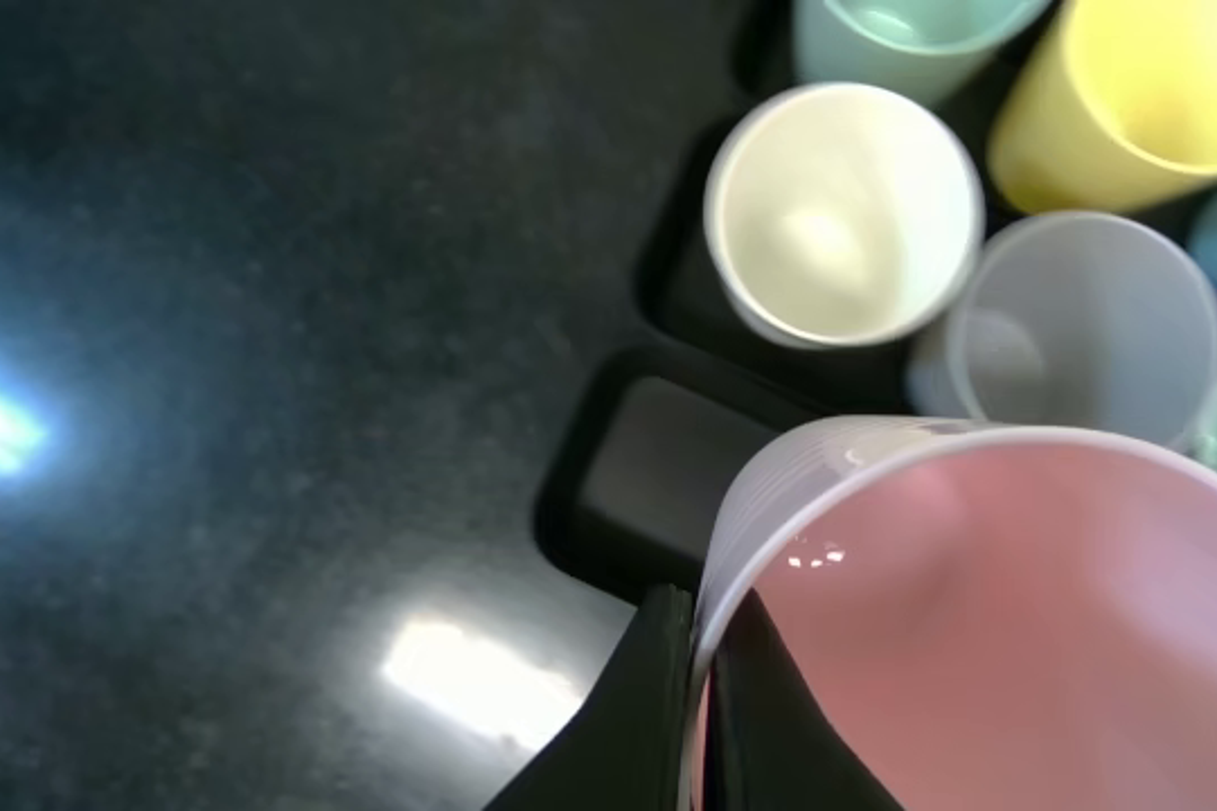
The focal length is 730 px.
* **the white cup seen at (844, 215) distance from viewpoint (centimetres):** 23.3
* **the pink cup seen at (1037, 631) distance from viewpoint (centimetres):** 11.8
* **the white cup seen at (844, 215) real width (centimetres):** 7.9
